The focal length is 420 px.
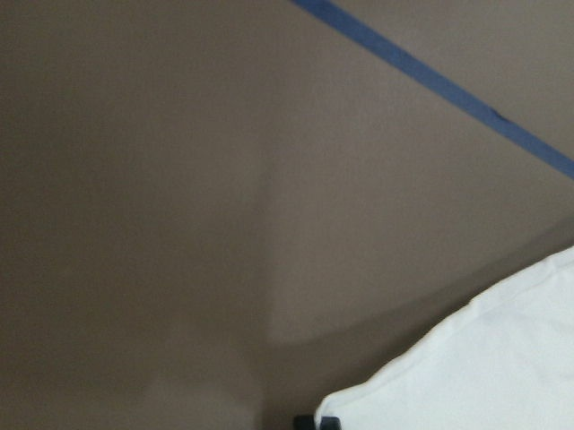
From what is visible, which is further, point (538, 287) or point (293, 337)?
point (538, 287)

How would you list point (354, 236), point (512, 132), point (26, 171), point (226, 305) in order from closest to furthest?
point (26, 171)
point (226, 305)
point (354, 236)
point (512, 132)

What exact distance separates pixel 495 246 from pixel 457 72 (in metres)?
0.09

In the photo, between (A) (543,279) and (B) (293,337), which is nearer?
(B) (293,337)

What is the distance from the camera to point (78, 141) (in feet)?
0.49

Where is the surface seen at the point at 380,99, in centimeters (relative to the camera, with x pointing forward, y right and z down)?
(19.1, 4.3, -5.4)

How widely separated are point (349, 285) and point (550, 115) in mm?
155

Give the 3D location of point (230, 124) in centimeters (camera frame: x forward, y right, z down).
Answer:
(16.8, -2.3, -3.7)

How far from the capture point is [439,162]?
20.2 centimetres

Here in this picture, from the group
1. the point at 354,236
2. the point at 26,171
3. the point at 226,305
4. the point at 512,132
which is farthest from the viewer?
the point at 512,132

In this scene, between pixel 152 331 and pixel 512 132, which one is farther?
pixel 512 132

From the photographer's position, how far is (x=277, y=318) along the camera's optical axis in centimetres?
17.3

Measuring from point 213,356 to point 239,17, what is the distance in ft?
0.45

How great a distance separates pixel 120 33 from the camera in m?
0.15

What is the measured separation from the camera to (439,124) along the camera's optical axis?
203 mm

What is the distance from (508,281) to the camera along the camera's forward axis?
0.21 metres

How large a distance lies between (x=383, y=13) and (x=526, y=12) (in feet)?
0.31

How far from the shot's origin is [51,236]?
0.14 meters

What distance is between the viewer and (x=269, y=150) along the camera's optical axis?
0.17 metres

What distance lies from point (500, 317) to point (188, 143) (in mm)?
175

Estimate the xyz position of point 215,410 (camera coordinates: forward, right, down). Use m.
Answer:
(0.163, -0.028, 0.076)

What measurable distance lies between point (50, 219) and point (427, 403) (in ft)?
0.58

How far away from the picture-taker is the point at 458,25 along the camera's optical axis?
0.688 ft
